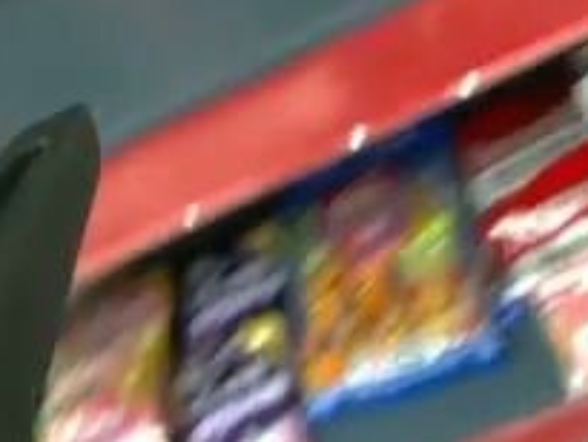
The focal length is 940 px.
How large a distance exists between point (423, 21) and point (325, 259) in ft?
1.506

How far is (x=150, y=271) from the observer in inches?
36.20

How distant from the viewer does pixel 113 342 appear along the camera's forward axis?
88.6 cm

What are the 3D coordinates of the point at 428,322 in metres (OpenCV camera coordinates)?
(0.104, 0.078, 0.722)

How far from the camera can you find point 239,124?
0.371 meters

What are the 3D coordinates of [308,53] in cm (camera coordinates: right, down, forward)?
(0.6, -6.3, 35.9)

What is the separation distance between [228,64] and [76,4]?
123 mm

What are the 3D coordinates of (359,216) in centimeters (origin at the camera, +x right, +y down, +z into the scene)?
(5.7, -0.3, 79.3)

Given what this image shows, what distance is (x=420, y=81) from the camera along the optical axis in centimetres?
35.8

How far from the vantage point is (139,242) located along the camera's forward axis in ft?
1.324

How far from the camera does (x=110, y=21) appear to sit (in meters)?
0.439

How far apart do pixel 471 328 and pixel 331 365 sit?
116 mm

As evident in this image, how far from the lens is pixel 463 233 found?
74.7 centimetres

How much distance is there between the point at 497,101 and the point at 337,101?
0.479 meters

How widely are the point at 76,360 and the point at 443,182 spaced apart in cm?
37.7

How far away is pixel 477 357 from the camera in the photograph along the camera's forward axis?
700 mm

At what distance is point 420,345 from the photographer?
0.717 m
